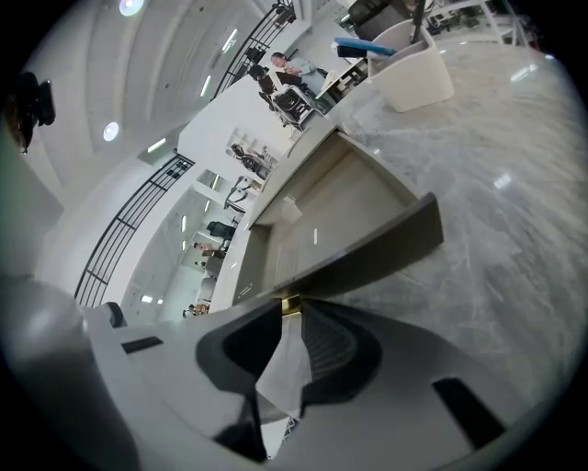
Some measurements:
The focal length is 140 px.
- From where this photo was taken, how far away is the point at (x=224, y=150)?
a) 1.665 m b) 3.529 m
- b)
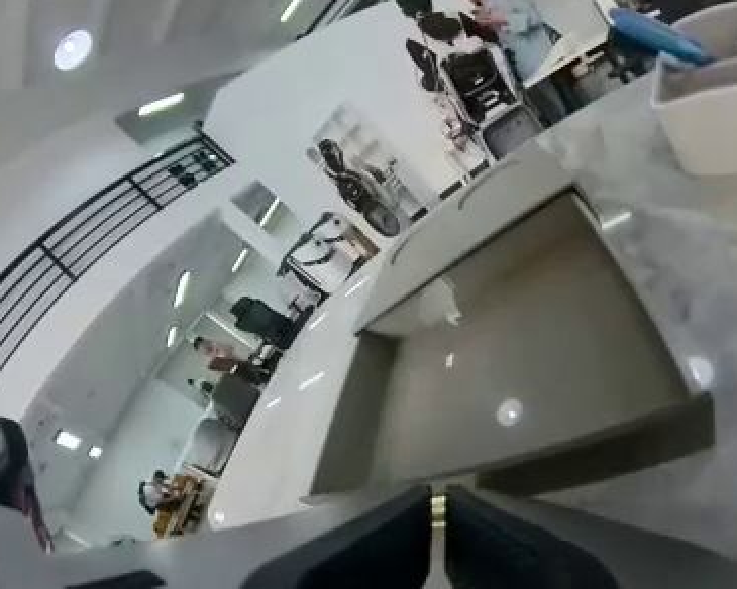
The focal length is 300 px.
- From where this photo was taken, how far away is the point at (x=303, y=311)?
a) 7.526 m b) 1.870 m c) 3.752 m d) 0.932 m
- c)
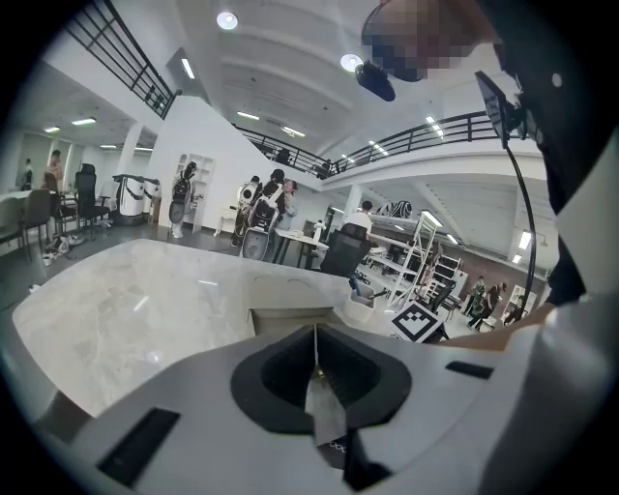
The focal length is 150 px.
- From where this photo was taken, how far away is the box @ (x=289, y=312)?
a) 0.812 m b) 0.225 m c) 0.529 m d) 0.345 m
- d)
